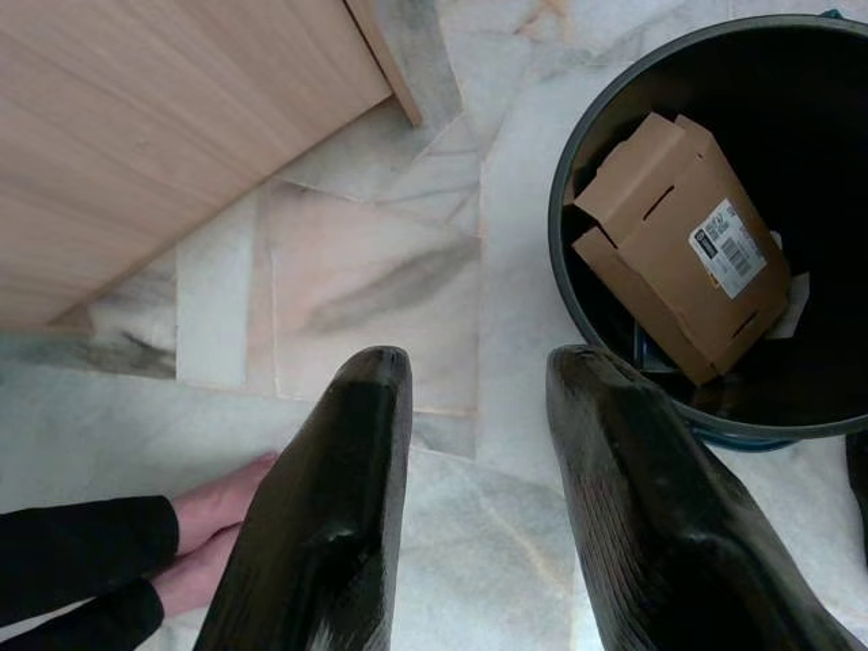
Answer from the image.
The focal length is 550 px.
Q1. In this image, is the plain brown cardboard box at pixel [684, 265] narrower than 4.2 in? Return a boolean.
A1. False

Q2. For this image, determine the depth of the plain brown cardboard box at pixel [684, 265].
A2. ~506 mm

